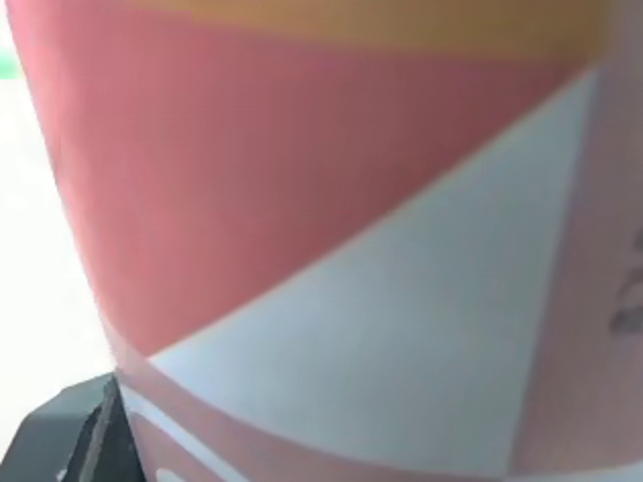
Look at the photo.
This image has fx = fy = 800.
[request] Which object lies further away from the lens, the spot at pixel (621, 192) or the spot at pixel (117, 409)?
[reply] The spot at pixel (117, 409)
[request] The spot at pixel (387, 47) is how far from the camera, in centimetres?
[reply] 4.2 cm
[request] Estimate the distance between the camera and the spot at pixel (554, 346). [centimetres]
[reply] 5.1 cm
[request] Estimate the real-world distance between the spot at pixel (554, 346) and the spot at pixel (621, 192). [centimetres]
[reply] 1.1 cm
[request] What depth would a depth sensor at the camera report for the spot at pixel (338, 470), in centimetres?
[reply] 5.4 cm
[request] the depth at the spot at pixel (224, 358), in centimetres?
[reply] 5.5 cm
